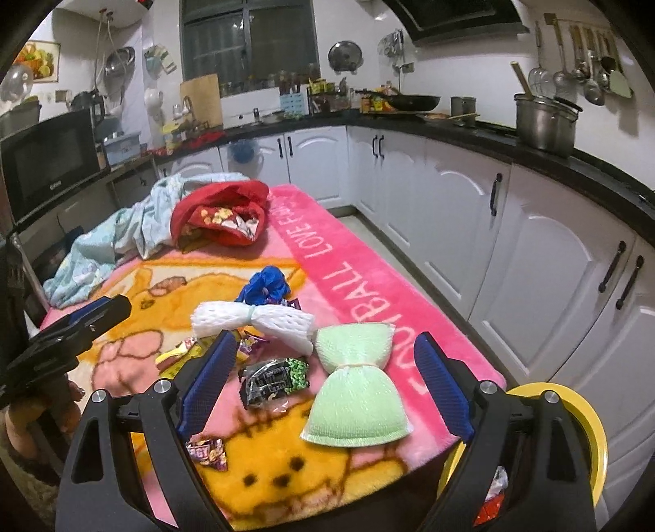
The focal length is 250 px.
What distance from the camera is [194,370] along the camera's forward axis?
83mm

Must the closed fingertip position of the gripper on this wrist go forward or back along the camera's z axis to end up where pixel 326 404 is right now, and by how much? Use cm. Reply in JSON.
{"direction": "forward", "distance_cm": 5.7}

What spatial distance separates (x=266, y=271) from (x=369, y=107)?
1.977 m

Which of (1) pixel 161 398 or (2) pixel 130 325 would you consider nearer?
(1) pixel 161 398

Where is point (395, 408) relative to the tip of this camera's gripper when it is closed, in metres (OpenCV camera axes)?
(0.057, 0.079, 0.049)

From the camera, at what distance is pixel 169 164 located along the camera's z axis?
4.156 ft

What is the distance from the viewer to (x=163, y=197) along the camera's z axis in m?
0.509

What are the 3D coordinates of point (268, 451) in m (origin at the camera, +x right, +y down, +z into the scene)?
(-0.051, 0.164, 0.177)

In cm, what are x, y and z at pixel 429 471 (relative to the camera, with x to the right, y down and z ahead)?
(10.2, 19.8, 17.0)

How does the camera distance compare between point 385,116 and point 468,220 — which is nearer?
point 468,220

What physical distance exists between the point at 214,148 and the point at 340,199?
3.058ft

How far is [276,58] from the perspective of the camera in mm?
1528

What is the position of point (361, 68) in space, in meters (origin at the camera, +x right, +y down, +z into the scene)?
(0.312, -1.729, 1.653)

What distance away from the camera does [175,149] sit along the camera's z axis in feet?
4.049

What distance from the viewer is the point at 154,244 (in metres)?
0.458

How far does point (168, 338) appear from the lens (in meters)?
0.291

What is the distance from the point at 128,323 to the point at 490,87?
1631mm

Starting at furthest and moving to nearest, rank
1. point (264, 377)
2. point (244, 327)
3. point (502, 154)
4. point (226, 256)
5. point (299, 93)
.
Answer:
point (299, 93), point (502, 154), point (226, 256), point (244, 327), point (264, 377)

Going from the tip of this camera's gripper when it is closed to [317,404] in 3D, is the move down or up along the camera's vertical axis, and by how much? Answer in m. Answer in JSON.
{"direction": "down", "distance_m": 0.077}

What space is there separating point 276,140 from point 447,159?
3.511 ft

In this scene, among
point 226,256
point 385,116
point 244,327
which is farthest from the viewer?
point 385,116

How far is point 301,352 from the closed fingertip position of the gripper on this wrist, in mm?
143

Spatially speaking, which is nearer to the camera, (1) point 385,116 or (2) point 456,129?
(2) point 456,129

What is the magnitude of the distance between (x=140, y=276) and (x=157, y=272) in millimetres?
49

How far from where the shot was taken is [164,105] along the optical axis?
139.5cm

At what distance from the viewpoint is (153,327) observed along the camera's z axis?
0.307m

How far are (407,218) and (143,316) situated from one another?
1.092 metres
